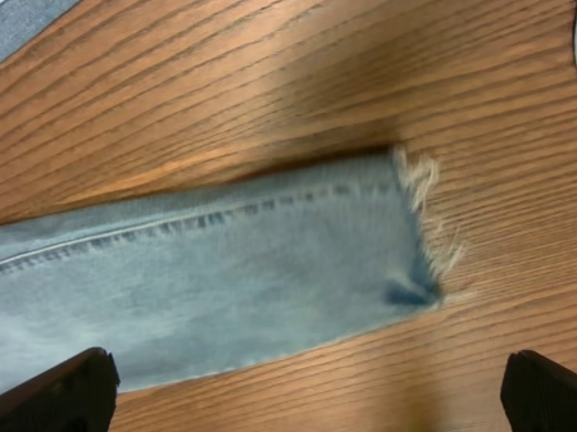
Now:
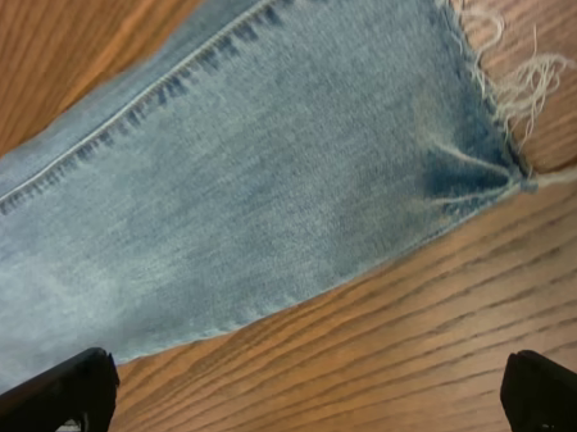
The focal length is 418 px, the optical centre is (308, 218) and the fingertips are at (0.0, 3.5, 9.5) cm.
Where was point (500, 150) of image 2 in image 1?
[430, 283]
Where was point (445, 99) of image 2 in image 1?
[407, 256]
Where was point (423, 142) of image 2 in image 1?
[390, 275]
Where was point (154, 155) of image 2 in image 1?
[177, 253]
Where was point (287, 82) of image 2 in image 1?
[306, 230]
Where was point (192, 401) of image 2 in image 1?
[148, 414]
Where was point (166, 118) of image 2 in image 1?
[199, 234]
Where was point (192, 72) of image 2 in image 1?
[235, 213]
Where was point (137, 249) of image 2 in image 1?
[138, 312]
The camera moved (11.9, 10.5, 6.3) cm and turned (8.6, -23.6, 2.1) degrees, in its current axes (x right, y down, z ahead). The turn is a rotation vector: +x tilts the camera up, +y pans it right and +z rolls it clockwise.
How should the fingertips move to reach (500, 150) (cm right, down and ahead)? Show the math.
Match in image 1: (430, 283)
Lens distortion: small
Corrected for the turn = (430, 283) rotated by (-8.6, 23.6, -2.1) degrees = (673, 367)
Parallax in y = 367 - 150 = 217 px
Pixels from centre = 367 - 218 = 149 px
Depth = (focal length · move down - pixels from centre · move ahead) / parallax = (418 · 10.5 - 149 · 6.3) / 217 = (4389 - 938.7) / 217 = 3450.3 / 217 = 15.9 cm
Right of the camera = (x - centre x) · depth / focal length = (500 - 308) · 15.9 / 418 = 7.3 cm
Down from the camera = (y - centre y) · depth / focal length = (150 - 218) · 15.9 / 418 = -2.6 cm
From the fingertips = (right, down, depth) - fingertips = (7.3, -2.6, 15.9) - (0.0, 3.5, 9.5) = (7.3, -6.1, 6.4) cm
Between the fingers? no
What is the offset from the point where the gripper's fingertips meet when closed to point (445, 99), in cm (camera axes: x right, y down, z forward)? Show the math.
Match in image 1: (407, 256)
Lens distortion: small
Corrected for the turn = (407, 256) rotated by (-8.6, 23.6, -2.1) degrees = (632, 329)
Parallax in y = 329 - 99 = 230 px
Pixels from centre = 329 - 218 = 111 px
Depth = (focal length · move down - pixels from centre · move ahead) / parallax = (418 · 10.5 - 111 · 6.3) / 230 = (4389 - 699.3) / 230 = 3689.7 / 230 = 16.0 cm
Right of the camera = (x - centre x) · depth / focal length = (445 - 308) · 16.0 / 418 = 5.2 cm
Down from the camera = (y - centre y) · depth / focal length = (99 - 218) · 16.0 / 418 = -4.6 cm
From the fingertips = (right, down, depth) - fingertips = (5.2, -4.6, 16.0) - (0.0, 3.5, 9.5) = (5.2, -8.1, 6.5) cm
Between the fingers? no
